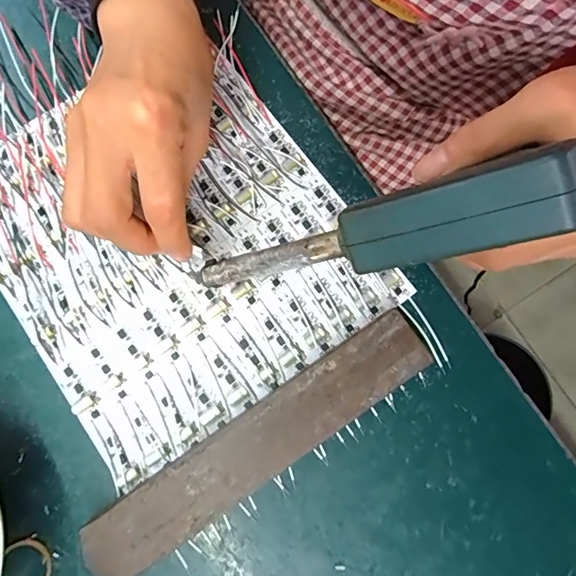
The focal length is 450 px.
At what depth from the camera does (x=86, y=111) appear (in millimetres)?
190

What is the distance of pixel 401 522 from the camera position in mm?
248

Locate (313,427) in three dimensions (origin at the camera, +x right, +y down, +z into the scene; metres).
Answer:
(0.012, 0.072, 0.238)

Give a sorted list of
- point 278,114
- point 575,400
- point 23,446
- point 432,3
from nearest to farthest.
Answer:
point 432,3, point 23,446, point 278,114, point 575,400

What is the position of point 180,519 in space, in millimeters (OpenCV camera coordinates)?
(-54, 115, 228)

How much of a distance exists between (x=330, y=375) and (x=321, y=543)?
0.087m

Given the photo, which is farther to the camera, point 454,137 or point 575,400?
point 575,400

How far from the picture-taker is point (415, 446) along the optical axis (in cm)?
25.4

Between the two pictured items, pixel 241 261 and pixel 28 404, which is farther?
pixel 28 404

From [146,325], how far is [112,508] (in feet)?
0.310

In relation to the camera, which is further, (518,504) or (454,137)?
(518,504)

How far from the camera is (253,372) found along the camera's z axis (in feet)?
0.835

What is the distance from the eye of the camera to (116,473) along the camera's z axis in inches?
9.55

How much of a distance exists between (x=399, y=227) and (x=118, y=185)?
5.05 inches

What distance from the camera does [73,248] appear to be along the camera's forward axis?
0.855 ft

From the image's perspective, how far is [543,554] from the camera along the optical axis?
25.0cm

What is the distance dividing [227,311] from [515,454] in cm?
17.5

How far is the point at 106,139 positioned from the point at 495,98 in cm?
25.0

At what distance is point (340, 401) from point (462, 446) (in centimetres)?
7.4

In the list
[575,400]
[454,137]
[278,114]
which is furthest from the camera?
[575,400]

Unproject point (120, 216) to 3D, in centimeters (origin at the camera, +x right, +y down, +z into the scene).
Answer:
(-8.1, -3.4, 20.9)

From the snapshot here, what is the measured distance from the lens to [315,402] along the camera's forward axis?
239mm

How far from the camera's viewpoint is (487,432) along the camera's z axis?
0.844 feet
